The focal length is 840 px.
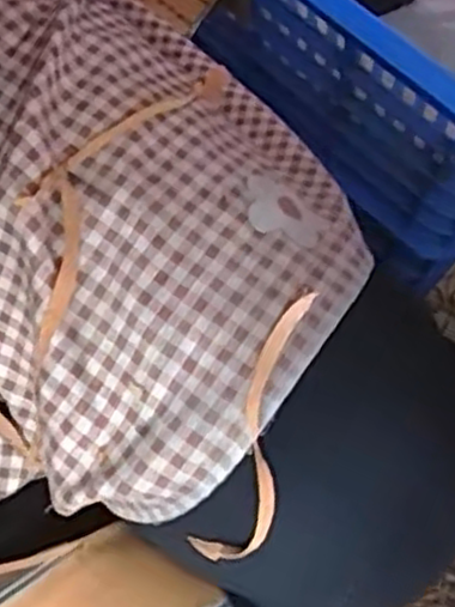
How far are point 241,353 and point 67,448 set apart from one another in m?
0.073

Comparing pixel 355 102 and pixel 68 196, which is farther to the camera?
pixel 355 102

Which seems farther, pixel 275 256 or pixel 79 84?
pixel 79 84

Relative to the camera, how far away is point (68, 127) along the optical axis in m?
0.326

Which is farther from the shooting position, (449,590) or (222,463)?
(449,590)

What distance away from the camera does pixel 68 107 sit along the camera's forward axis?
330 mm

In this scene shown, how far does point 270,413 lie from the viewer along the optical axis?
0.932 ft

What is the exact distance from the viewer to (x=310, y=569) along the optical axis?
0.291 m

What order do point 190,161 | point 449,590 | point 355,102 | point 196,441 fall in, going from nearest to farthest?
point 196,441 < point 190,161 < point 355,102 < point 449,590

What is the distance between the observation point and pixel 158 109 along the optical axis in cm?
33.5

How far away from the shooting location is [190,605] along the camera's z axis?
1.094ft

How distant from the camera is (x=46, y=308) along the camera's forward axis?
30.2 cm

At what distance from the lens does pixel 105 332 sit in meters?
0.307

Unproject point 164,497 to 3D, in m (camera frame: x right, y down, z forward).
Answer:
(-0.021, 0.065, 0.297)

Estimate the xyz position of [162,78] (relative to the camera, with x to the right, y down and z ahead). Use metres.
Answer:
(-0.028, -0.098, 0.356)

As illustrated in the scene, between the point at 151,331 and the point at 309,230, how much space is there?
0.073m

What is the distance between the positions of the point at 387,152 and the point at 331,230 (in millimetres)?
340

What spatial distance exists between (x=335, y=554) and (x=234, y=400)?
0.061m

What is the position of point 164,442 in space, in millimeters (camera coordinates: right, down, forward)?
(-21, 46, 292)

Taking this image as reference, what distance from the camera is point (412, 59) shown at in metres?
0.473

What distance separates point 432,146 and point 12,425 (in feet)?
1.121

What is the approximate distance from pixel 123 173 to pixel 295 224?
0.067 metres

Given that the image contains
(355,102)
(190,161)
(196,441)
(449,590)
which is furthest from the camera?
(449,590)
